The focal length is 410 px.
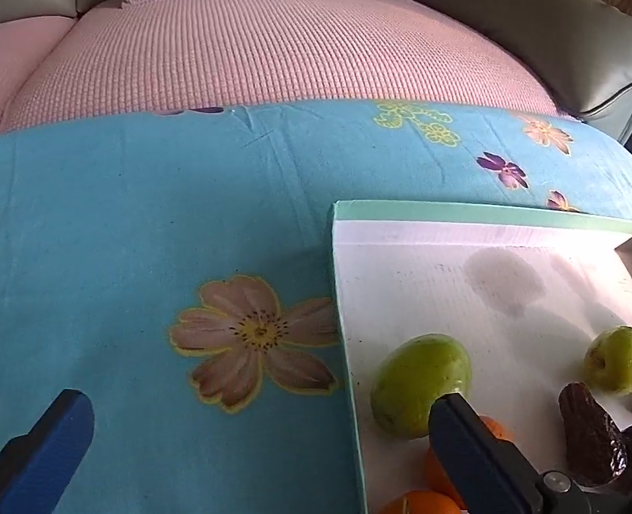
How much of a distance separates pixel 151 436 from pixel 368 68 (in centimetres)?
40.5

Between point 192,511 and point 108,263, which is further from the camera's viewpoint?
point 108,263

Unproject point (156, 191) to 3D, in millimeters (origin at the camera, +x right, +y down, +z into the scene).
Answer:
(-99, -42, 239)

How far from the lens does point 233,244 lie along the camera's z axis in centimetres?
22.2

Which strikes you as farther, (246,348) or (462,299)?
(462,299)

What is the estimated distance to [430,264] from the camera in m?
0.23

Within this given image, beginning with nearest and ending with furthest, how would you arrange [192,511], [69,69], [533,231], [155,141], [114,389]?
[192,511]
[114,389]
[533,231]
[155,141]
[69,69]

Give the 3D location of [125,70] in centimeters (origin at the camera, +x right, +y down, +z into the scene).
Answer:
(-18.9, -19.7, 35.4)

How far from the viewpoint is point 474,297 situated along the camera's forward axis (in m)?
0.22

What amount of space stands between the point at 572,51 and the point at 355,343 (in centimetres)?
59.9

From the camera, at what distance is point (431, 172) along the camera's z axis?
0.949ft

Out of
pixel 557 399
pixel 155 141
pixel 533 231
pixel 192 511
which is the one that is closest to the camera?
pixel 192 511

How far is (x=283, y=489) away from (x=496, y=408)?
0.356ft

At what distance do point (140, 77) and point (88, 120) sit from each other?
0.318 ft

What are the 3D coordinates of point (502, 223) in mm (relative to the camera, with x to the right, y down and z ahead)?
(119, -21, 238)

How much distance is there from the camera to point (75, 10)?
2.082 ft

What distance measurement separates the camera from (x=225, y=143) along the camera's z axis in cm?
27.7

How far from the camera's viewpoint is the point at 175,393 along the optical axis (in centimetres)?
16.3

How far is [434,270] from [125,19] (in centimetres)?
52.4

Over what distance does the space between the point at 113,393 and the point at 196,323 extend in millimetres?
53

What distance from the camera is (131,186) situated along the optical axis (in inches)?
9.42

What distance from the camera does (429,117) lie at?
1.139 ft

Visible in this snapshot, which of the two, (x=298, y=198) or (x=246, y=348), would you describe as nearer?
(x=246, y=348)
